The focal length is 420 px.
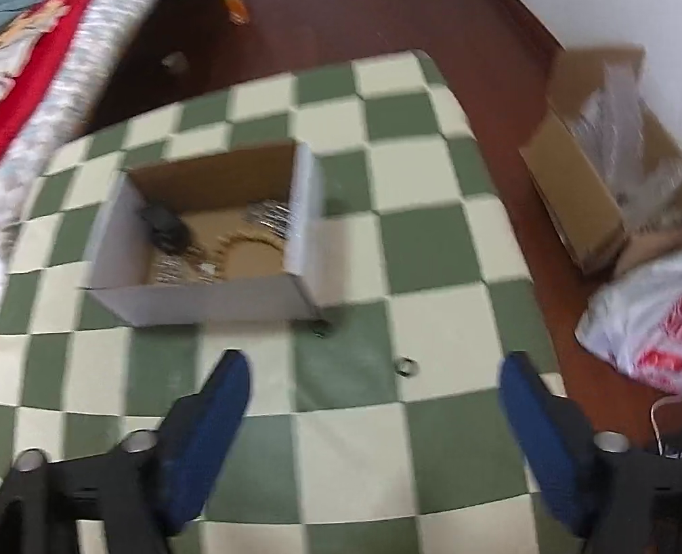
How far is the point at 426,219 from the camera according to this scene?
345mm

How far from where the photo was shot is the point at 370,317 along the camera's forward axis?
1.030 feet

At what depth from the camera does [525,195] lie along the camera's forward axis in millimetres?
875

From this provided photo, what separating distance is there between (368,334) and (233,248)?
145mm

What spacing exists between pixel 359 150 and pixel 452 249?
140 mm

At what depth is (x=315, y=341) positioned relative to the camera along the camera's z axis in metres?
0.312

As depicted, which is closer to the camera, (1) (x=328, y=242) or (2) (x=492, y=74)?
(1) (x=328, y=242)

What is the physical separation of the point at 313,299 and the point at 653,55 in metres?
0.891

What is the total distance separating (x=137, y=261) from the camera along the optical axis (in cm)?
35.5

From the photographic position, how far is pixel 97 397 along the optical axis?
31.6 cm

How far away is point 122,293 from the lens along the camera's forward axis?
0.282 metres

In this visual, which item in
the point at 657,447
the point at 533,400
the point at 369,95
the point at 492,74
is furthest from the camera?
the point at 492,74

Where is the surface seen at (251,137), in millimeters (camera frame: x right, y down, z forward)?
(-99, -150, 430)

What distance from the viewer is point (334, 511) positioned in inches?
9.91

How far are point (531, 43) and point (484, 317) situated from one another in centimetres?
131.1

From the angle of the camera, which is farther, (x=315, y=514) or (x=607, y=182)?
(x=607, y=182)

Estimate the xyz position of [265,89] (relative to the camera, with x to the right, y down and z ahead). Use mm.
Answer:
(-96, -226, 468)

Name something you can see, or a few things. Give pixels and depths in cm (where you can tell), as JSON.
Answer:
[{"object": "box", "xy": [215, 228], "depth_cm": 37.7}, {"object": "white plastic bag", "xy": [669, 323], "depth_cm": 51.1}, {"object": "ring", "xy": [406, 365]}, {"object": "brown carton", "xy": [608, 167], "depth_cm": 72.5}]
